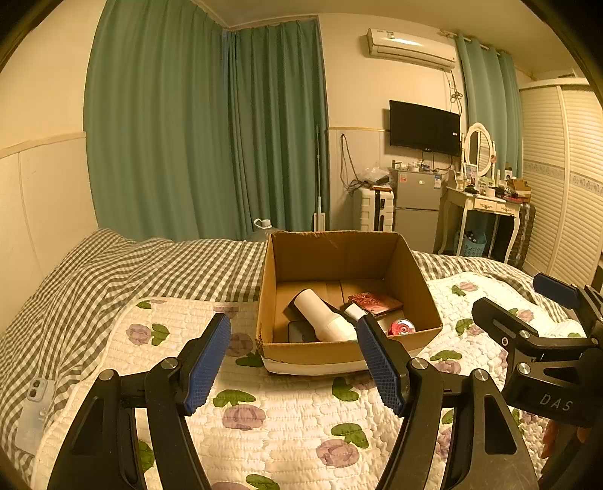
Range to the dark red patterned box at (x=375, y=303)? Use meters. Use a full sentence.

From where the picture was taken, the dark red patterned box at (x=375, y=303) is about 0.34 metres away.

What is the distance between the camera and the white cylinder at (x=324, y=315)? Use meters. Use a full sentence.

The white cylinder at (x=324, y=315) lies at roughly 0.28 metres from the camera.

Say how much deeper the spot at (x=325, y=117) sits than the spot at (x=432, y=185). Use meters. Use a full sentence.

The extra depth of the spot at (x=325, y=117) over the spot at (x=432, y=185) is 0.27 metres.

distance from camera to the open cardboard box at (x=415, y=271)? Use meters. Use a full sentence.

Seen from the camera, the open cardboard box at (x=415, y=271) lies at a depth of 0.30 metres.

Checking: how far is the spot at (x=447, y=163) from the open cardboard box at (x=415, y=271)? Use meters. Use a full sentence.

In the real scene, the spot at (x=447, y=163) and the open cardboard box at (x=415, y=271) are separated by 2.11 metres, point to point.

